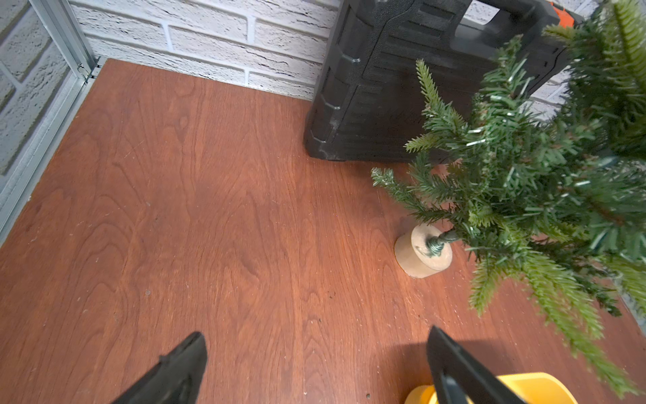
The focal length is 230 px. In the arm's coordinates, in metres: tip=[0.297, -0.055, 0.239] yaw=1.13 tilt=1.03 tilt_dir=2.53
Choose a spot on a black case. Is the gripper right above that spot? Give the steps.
Black case: at (364, 116)
Spot straight below the gripper: (269, 348)
Offset right in the picture ≈ 0.102 m
Offset up in the picture ≈ 0.286 m
Picture right, in the arm's axes = (cos(yaw), sin(yaw)) = (cos(1.13), sin(1.13)) = (0.427, 0.904)
Picture up, in the arm's axes = (-sin(yaw), cos(yaw)) = (-0.904, 0.427)
Move = offset right × picture right + offset up × picture up = 0.102 × (0.427, 0.904) + 0.286 × (-0.904, 0.427) = (-0.215, 0.214) m
Target = tip + move = (0.297, -0.055) + (-0.215, 0.214) = (0.082, 0.159) m
Length of the move = √((-0.215)² + 0.214²) = 0.303 m
Lined up (within 0.02 m)? 0.303 ≥ 0.02, so no
